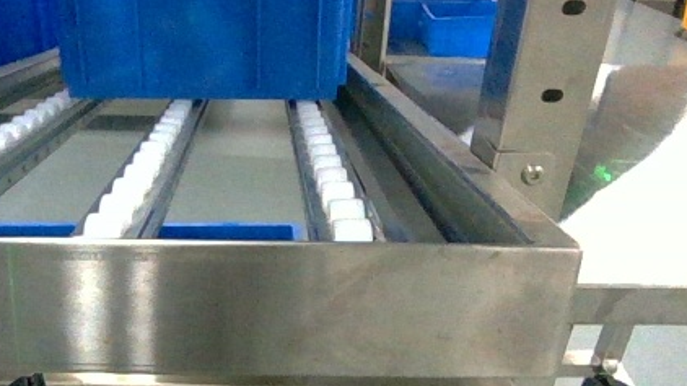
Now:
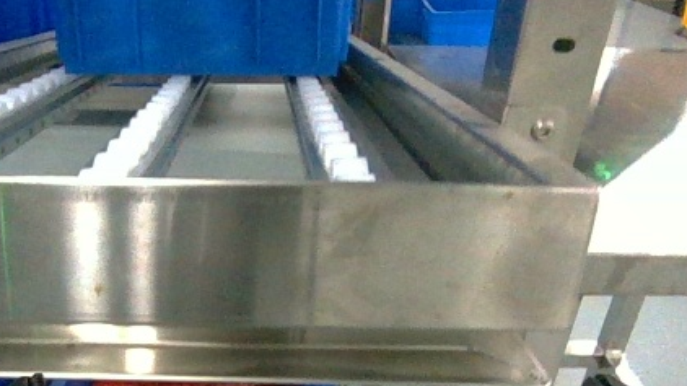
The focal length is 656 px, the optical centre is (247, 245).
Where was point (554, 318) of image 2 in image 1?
[540, 367]
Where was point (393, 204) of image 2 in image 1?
[386, 263]
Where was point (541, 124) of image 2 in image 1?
[531, 168]
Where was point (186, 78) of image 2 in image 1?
[187, 104]
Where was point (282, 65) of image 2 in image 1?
[282, 91]
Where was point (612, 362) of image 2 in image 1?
[609, 370]
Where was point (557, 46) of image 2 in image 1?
[546, 98]
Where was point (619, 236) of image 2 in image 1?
[609, 267]
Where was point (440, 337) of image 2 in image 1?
[431, 382]
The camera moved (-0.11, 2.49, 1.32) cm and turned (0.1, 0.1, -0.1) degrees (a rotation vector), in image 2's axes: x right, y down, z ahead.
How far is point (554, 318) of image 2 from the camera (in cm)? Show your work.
In image 1: (540, 367)
Lens distortion: small
Without the rotation = (540, 367) rotated by (-0.1, -0.1, 0.1) degrees = (539, 369)
Shift in y = 369 - 318 = 51 px
Pixels from centre = 369 - 245 = 124 px
Depth = (focal length * move down - pixels from centre * move ahead) / shift = (656 * 2.49 - 124 * 1.32) / 51 = (1633.44 - 163.68) / 51 = 1469.76 / 51 = 28.8 cm
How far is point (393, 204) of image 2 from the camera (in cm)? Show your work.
In image 1: (386, 263)
Lens distortion: small
Without the rotation = (386, 263) rotated by (-0.1, -0.1, 0.1) degrees = (385, 264)
Shift in y = 264 - 204 = 60 px
Pixels from centre = 264 - 245 = 19 px
Depth = (focal length * move down - pixels from centre * move ahead) / shift = (656 * 2.49 - 19 * 1.32) / 60 = (1633.44 - 25.08) / 60 = 1608.36 / 60 = 26.8 cm
